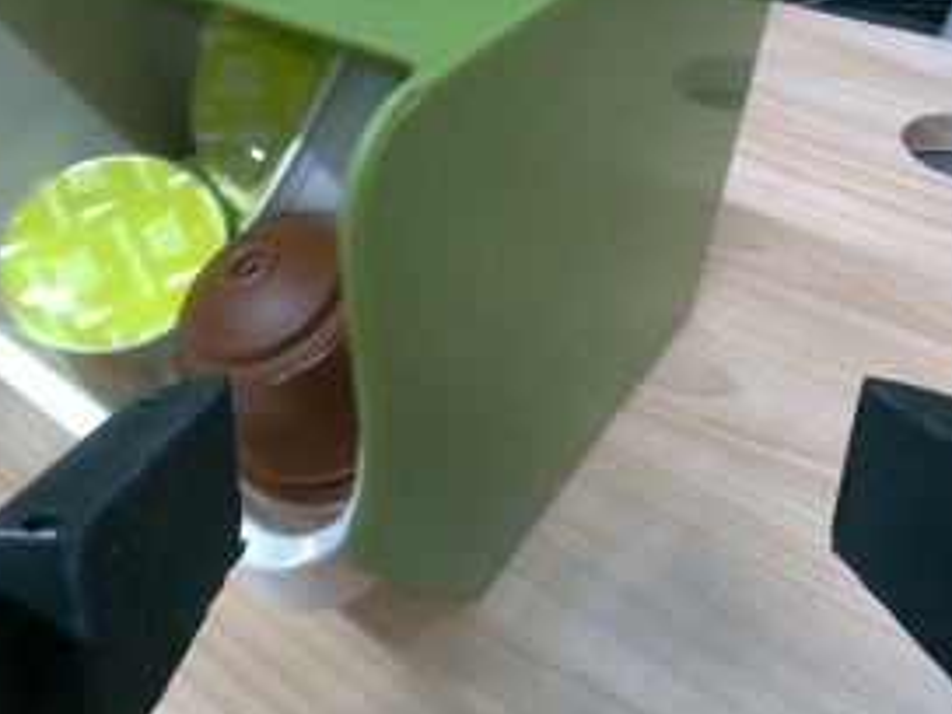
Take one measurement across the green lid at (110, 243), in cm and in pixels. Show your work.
Actual size ~ 5.1 cm
Opposite edges: (50, 343), (159, 163)
Apparent size = sqrt((159 - 50)**2 + (343 - 163)**2) = 210 px
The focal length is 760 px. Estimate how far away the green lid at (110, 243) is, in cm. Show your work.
Depth = focal length * actual size / apparent size = 760 * 5.1 / 210 = 18.5 cm
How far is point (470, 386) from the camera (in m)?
0.12
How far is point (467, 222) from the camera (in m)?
0.10
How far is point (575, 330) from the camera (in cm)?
15.0
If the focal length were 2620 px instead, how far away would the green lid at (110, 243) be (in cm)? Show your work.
Depth = focal length * actual size / apparent size = 2620 * 5.1 / 210 = 63.6 cm
